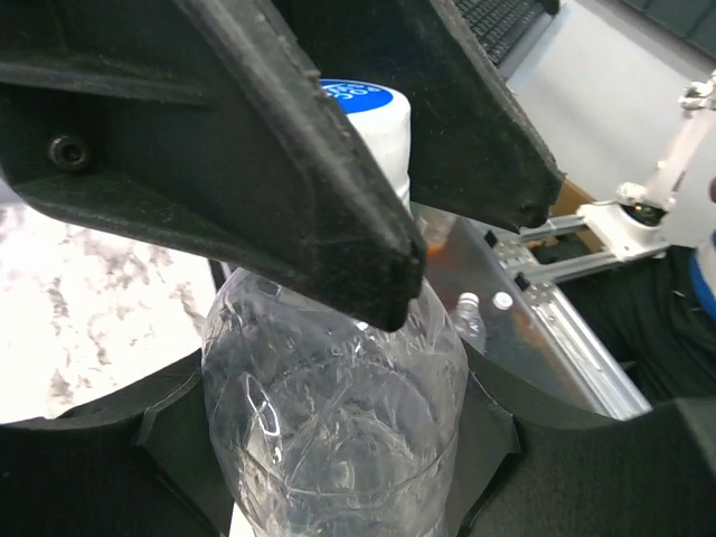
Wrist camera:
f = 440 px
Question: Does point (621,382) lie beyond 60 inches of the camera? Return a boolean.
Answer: False

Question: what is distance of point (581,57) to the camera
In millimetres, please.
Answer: 2107 millimetres.

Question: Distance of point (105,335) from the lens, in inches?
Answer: 22.8 inches.

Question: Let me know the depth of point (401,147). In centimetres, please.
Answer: 7.3 centimetres.

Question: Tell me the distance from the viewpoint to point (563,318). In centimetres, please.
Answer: 81.8 centimetres.

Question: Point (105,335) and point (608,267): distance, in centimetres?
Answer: 93.1 centimetres.

